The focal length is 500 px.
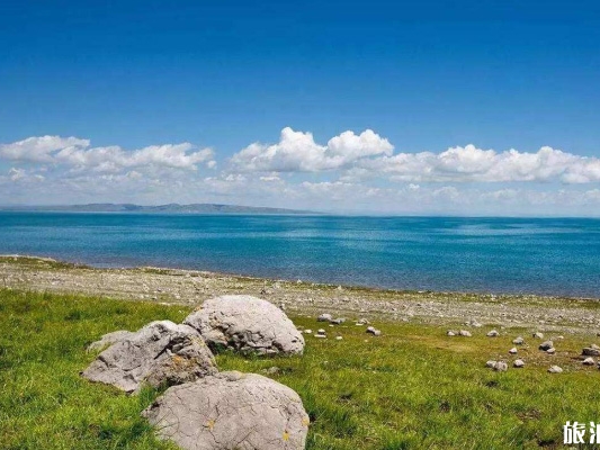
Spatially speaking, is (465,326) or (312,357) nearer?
(312,357)

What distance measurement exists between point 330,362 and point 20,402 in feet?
30.9

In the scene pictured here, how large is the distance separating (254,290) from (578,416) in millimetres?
38311

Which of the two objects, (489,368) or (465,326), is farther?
(465,326)

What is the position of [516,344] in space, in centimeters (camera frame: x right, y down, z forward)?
(1082, 601, 2487)

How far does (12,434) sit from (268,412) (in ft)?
15.5

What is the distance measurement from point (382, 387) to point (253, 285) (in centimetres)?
4192

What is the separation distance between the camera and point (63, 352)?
15.2 m

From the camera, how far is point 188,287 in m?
48.6

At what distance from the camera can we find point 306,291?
5093 cm

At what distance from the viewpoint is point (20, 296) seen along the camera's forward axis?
2199cm

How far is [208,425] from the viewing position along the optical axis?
9.69 metres

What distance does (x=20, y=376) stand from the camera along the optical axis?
12.4m

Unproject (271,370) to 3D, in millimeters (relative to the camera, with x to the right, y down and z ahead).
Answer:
(-869, 4513, 15473)

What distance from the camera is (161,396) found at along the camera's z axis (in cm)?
1056

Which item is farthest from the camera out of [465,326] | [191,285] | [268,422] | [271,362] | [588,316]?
[191,285]

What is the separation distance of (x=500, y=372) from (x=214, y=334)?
10103 mm

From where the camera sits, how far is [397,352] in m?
20.1

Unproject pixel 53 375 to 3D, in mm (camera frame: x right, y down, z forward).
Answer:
(-6216, 3796, 12708)

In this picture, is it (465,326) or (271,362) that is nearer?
(271,362)

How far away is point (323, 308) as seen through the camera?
38.2m

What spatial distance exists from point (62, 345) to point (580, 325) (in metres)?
35.2

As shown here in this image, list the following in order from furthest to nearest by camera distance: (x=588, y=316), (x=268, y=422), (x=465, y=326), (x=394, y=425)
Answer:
(x=588, y=316), (x=465, y=326), (x=394, y=425), (x=268, y=422)
